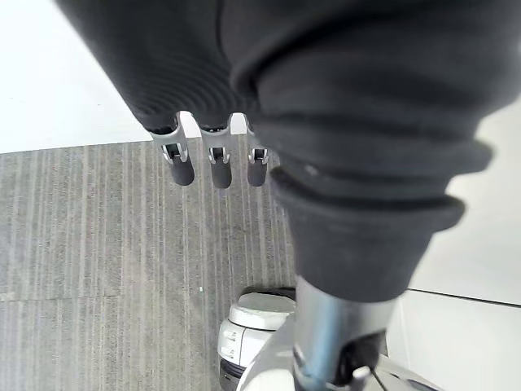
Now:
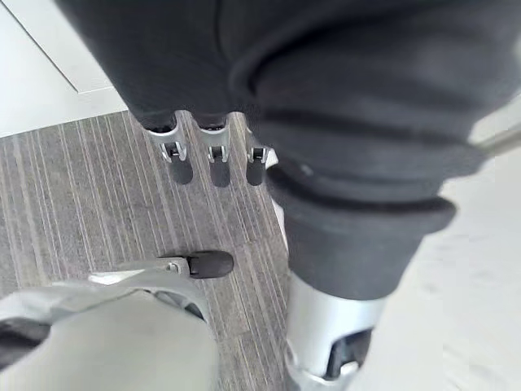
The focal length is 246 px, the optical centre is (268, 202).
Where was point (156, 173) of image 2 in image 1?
[259, 199]
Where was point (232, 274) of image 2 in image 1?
hidden
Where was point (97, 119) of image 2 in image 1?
hidden
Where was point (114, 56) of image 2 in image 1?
on the gripper
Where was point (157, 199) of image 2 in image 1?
[255, 226]
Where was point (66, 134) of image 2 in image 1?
hidden
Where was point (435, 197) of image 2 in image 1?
on the gripper
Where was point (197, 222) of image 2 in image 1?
[289, 257]
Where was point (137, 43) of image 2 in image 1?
on the gripper
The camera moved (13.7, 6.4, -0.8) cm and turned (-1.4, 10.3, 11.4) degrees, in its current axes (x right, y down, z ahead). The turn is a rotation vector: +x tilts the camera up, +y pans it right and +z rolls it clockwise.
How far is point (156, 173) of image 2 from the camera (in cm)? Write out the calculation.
Match in image 1: (259, 199)
Lens distortion: small
Without the rotation = (259, 199) rotated by (1.4, -10.3, -11.4) degrees = (213, 199)
Shift in x = 213 - 156 = 57 px
Pixels from centre = 213 - 268 = -55 px
Depth = (focal length * move right - pixels from centre * move ahead) / shift = (246 * 13.7 - (-55) * (-0.8)) / 57 = (3370.2 - 44) / 57 = 3326.2 / 57 = 58.4 cm
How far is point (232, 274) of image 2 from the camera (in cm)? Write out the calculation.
Match in image 1: hidden, so can't triangulate
Depth ≈ 59.8 cm
